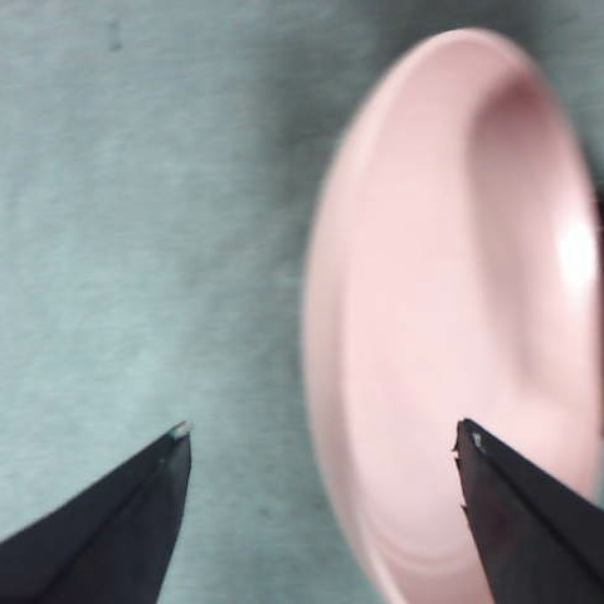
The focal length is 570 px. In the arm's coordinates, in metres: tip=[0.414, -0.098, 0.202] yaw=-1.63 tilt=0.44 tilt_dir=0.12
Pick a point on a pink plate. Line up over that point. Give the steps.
Pink plate: pixel (454, 316)
Where the gripper would land: (336, 426)
Offset right in the picture ≈ 0.044 m
Offset up in the picture ≈ 0.032 m
Picture right, in the arm's axes = (cos(yaw), sin(yaw)) = (cos(-1.63), sin(-1.63)) = (-0.059, -0.998)
Picture up, in the arm's axes = (-sin(yaw), cos(yaw)) = (0.998, -0.059)
Move = offset right × picture right + offset up × picture up = 0.044 × (-0.059, -0.998) + 0.032 × (0.998, -0.059) = (0.029, -0.046) m
Target = tip + move = (0.414, -0.098) + (0.029, -0.046) = (0.443, -0.144) m
Distance to move = √(0.029² + (-0.046)²) = 0.054 m
Lined up before moving (within 0.02 m)? 0.054 ≥ 0.02, so no
